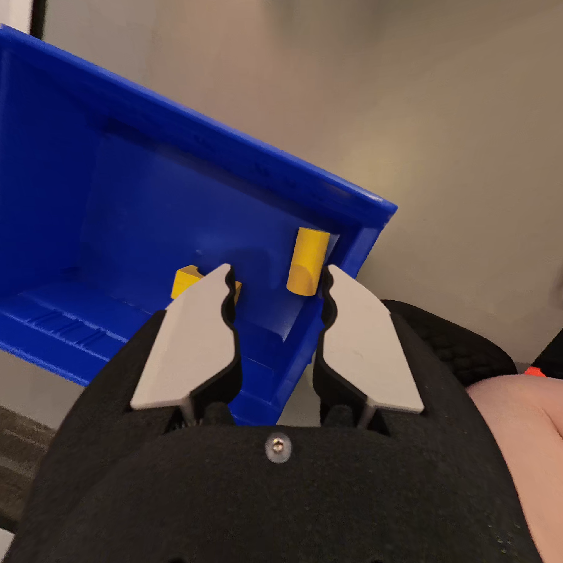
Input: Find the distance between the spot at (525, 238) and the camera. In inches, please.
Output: Roughly 8.7 in from the viewpoint.
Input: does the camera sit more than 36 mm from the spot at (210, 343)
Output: yes
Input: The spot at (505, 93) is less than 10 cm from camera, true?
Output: no
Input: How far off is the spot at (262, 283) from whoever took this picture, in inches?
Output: Depth: 10.1 in.
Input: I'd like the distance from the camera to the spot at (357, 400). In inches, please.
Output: Estimated at 2.5 in.
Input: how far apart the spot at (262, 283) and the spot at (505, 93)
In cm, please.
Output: Just about 26.8 cm.
